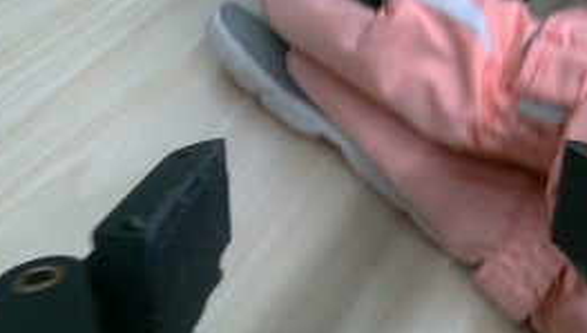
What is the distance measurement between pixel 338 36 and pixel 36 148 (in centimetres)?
12.0

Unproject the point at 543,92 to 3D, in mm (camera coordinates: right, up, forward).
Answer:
(76, 22, 138)

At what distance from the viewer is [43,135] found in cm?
19.5

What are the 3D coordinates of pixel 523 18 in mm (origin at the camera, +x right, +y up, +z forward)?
(75, 48, 148)

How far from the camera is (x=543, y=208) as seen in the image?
158 mm

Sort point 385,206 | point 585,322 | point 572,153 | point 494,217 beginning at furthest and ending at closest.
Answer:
point 385,206 → point 494,217 → point 585,322 → point 572,153

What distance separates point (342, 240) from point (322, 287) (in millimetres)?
19

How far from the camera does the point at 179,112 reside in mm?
203

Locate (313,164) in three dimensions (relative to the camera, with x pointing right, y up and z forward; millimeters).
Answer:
(9, 1, 196)

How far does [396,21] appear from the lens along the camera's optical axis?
153 mm

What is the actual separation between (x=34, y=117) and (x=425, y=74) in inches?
5.89

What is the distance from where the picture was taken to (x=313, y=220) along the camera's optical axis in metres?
0.186

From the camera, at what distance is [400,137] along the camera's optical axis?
17.5 cm

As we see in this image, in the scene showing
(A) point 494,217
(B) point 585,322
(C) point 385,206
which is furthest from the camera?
(C) point 385,206

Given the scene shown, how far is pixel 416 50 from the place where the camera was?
15.4cm

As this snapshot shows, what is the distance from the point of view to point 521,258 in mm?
158

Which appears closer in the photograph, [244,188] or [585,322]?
[585,322]

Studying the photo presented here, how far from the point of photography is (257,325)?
169 millimetres

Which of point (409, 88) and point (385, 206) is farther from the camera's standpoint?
point (385, 206)

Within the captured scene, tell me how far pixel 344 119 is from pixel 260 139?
0.123ft

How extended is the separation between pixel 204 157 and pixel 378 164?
0.099 meters

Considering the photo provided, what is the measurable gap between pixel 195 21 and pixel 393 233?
130 mm
